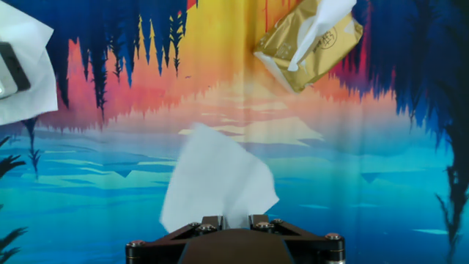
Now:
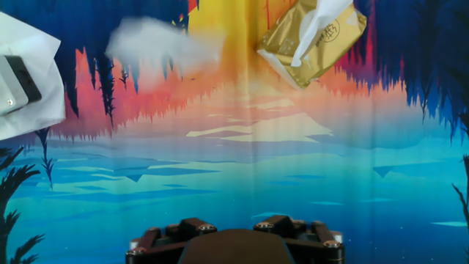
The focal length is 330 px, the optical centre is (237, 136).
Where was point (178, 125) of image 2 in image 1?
[171, 122]
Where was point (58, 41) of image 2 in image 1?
[51, 29]
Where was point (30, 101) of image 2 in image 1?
[19, 90]
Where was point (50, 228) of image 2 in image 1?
[34, 221]
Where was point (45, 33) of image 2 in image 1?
[37, 20]
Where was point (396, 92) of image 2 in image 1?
[386, 100]
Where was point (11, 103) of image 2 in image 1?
[1, 91]
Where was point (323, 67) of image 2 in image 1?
[318, 73]
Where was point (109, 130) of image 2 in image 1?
[100, 123]
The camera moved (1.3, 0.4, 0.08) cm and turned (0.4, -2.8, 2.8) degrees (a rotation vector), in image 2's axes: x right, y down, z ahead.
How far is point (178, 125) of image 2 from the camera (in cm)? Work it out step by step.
In image 1: (171, 122)
Lens distortion: small
Without the rotation = (171, 122) rotated by (-0.4, 2.8, -2.8) degrees = (187, 127)
Disparity in x = 187 - 178 = 9 px, too small to triangulate
Depth ≈ 50.9 cm
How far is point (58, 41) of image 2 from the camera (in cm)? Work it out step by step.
In image 1: (51, 29)
Lens distortion: small
Without the rotation = (51, 29) rotated by (-0.4, 2.8, -2.8) degrees = (67, 43)
Disparity in x = 67 - 58 = 9 px, too small to triangulate
Depth ≈ 47.6 cm
